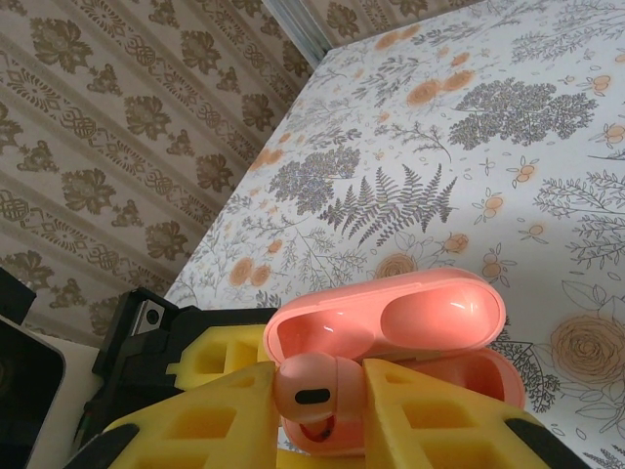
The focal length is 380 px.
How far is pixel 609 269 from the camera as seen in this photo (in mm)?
230

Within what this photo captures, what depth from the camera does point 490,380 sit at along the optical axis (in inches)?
3.65

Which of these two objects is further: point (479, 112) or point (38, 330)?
point (38, 330)

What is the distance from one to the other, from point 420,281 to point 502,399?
0.109 ft

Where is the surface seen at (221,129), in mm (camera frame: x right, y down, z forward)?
(-164, -182, 663)

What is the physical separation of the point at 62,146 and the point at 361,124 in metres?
0.41

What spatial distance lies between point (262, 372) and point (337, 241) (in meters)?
0.32

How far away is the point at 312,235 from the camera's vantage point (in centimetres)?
42.7

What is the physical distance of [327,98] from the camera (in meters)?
0.59

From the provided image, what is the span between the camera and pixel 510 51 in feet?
1.29

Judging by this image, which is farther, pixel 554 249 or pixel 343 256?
pixel 343 256

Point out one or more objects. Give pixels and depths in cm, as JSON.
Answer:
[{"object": "tiny earbud", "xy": [305, 383], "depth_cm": 8.1}]

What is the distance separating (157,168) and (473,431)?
626 mm

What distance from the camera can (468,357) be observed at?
96 mm

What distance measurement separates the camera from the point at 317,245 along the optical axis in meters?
0.41

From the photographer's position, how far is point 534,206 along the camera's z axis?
28.3cm

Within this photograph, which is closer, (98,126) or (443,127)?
(443,127)

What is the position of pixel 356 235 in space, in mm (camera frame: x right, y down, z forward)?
(42, 2, 383)
